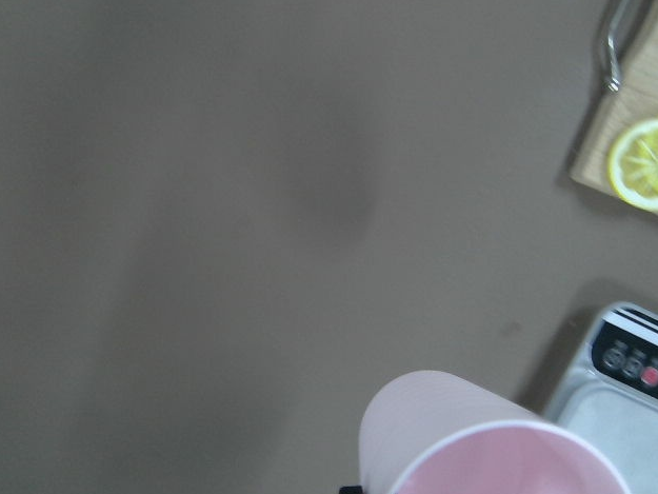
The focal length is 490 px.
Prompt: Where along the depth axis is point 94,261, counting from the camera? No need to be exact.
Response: 34 cm

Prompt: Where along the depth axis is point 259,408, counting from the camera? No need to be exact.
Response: 35 cm

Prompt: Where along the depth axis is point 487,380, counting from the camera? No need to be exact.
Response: 35 cm

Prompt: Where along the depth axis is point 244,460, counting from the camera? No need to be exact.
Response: 35 cm

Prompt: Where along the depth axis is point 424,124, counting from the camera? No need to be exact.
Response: 33 cm

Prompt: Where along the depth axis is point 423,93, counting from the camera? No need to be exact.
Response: 33 cm

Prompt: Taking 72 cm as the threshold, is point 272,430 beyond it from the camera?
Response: No

